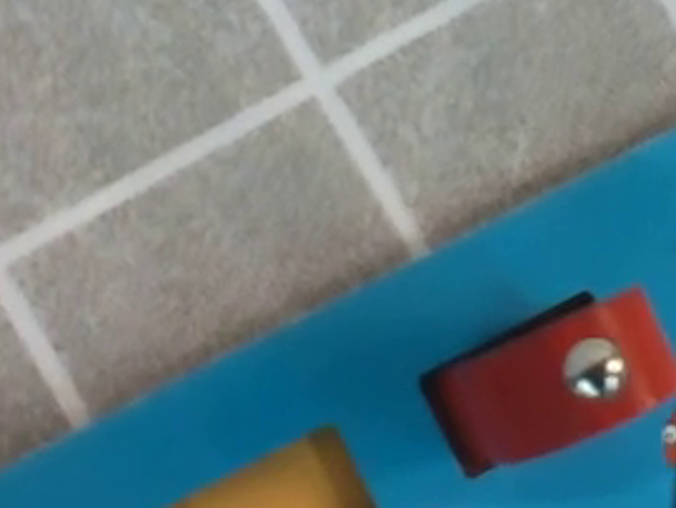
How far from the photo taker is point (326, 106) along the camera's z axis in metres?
0.20

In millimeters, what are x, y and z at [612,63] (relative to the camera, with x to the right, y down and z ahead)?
(37, -26, 204)

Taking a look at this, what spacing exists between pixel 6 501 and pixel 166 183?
44 mm

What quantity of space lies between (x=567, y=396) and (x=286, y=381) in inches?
1.72

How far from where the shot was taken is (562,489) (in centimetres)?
19.3

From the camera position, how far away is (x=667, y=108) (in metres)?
0.20

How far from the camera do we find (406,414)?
19.2 cm

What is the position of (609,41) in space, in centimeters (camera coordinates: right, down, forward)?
(3.7, -2.9, 20.4)

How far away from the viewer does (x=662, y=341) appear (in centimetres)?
16.5

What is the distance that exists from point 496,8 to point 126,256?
2.34 inches

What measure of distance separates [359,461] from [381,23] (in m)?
0.06

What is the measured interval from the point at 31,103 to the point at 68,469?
4.7cm

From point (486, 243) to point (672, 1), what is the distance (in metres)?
0.04

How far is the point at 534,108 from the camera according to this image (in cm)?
20.3

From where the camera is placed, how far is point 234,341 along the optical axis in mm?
198

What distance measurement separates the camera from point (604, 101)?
0.20 m

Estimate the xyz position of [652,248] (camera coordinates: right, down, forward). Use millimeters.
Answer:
(41, -1, 196)

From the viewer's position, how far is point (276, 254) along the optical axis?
199 millimetres
